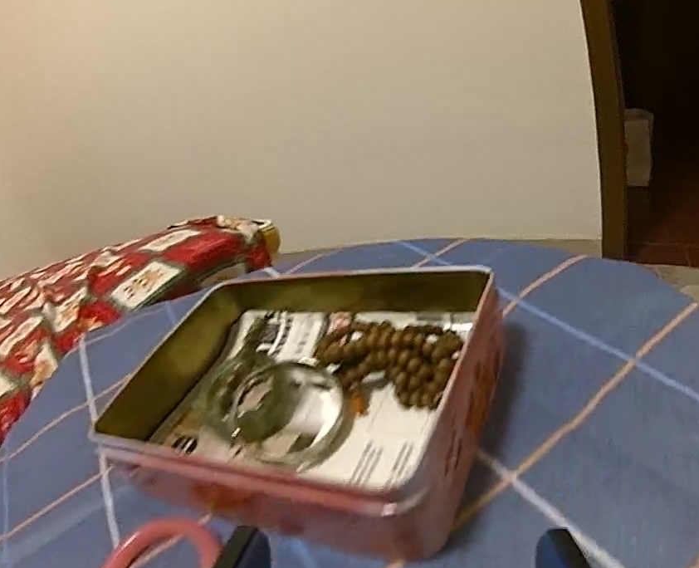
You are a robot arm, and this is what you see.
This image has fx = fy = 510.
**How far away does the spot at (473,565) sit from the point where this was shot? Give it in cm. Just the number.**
16.7

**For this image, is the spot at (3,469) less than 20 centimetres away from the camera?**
No

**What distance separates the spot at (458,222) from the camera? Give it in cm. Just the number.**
146.1

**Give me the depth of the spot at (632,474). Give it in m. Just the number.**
0.174

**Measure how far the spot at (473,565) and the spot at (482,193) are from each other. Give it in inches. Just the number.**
51.7

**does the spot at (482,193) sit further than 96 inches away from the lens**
No

